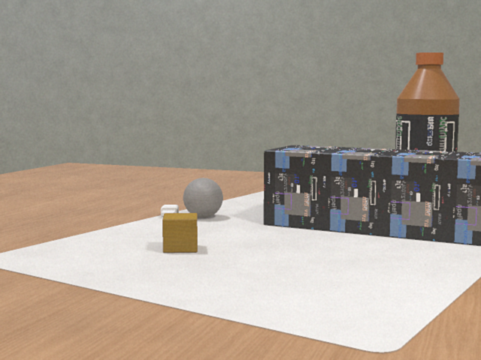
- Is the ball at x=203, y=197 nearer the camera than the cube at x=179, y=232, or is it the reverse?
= cube
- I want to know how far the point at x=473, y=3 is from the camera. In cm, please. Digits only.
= 395.5
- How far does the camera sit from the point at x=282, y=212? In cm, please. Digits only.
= 63.6
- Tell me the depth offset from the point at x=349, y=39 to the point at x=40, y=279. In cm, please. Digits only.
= -354.3
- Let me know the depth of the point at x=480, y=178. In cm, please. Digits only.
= 55.6
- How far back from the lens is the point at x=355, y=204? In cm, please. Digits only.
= 60.4
